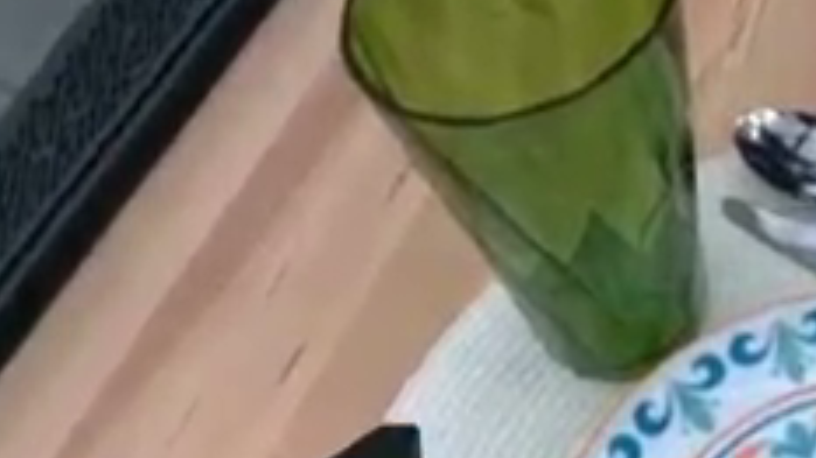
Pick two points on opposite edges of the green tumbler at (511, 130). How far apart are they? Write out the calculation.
Actual size ~ 7.7 cm
Edges: (400, 139), (686, 117)
Size in pixels = sqrt((686 - 400)**2 + (139 - 117)**2) = 287 px
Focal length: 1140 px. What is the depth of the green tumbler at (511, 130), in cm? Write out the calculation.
Depth = focal length * actual size / size in pixels = 1140 * 7.7 / 287 = 30.6 cm
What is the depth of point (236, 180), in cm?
50.7
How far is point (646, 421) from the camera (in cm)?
37.4
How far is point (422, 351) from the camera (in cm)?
43.1
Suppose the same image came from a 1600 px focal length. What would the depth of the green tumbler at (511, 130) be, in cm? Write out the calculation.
Depth = focal length * actual size / size in pixels = 1600 * 7.7 / 287 = 42.9 cm
